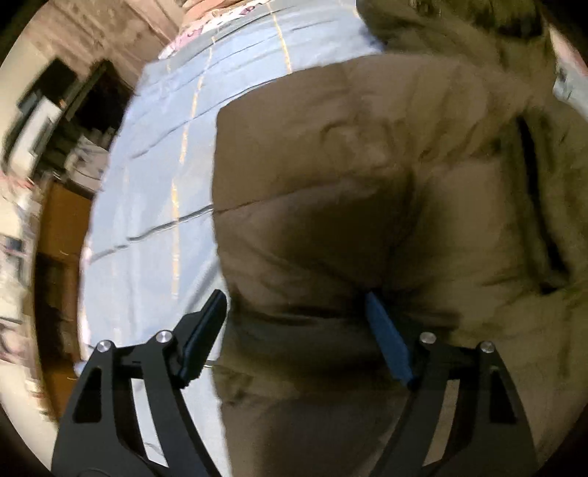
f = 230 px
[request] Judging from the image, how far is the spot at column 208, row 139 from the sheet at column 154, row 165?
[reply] 10.2 centimeters
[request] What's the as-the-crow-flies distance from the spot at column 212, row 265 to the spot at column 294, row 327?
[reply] 11.4 centimeters
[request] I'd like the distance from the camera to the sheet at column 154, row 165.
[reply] 26.9 centimeters
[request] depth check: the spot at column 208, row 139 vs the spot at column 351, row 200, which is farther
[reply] the spot at column 208, row 139
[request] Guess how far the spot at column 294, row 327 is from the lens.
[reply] 11.0 centimeters
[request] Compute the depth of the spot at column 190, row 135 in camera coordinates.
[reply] 25.6 centimeters
